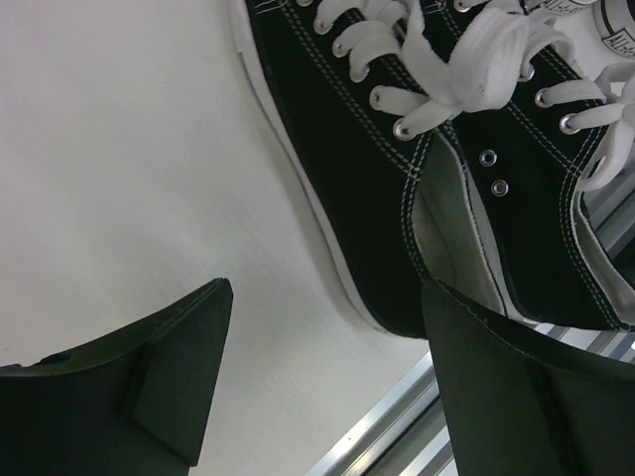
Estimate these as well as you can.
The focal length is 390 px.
### Pick the nearer of the point at (571, 149) and the point at (197, 147).
point at (571, 149)

### In this picture, how far from the camera is the point at (350, 433), in centimeters? Just the number.
22

### which one closer to camera, the point at (373, 439) or the point at (540, 66)?
point at (540, 66)

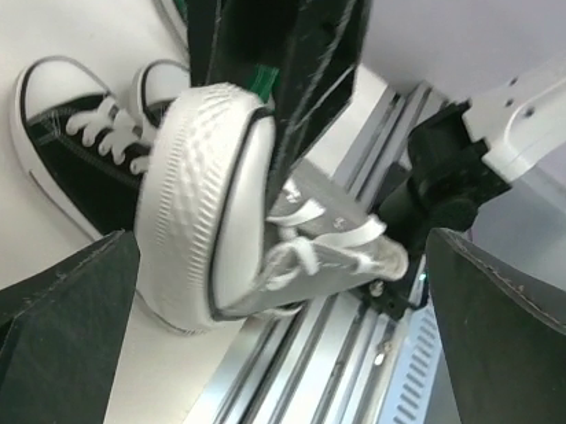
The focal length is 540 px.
### Pick the nearer of the point at (272, 258) and the point at (11, 227).
point at (272, 258)

### In this picture, how far from the camera is the point at (309, 115), in centimeters? Just the number.
23

### which one closer to camera, the point at (94, 290) or the point at (515, 47)?
point at (94, 290)

